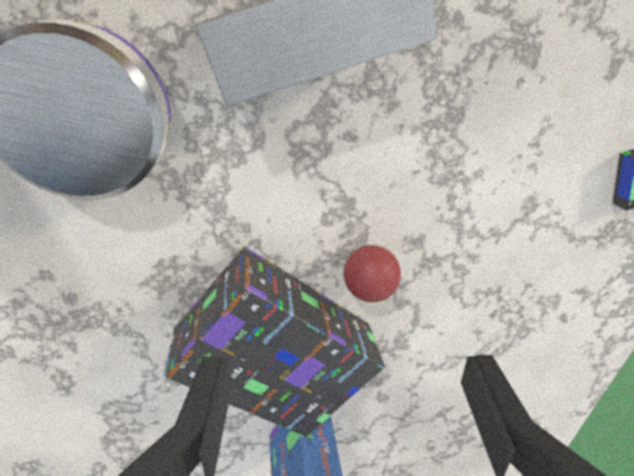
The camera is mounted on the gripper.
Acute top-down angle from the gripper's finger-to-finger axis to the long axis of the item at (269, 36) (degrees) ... 16°
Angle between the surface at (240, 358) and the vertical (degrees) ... 90°
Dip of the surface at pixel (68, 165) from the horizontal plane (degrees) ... 0°
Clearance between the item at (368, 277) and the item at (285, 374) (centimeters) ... 2.2 cm
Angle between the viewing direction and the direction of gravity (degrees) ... 30°
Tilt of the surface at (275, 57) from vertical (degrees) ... 90°
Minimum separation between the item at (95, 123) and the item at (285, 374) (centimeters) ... 7.8 cm
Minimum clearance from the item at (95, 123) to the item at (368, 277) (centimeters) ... 13.4 cm
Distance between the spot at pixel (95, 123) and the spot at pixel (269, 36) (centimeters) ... 9.4 cm
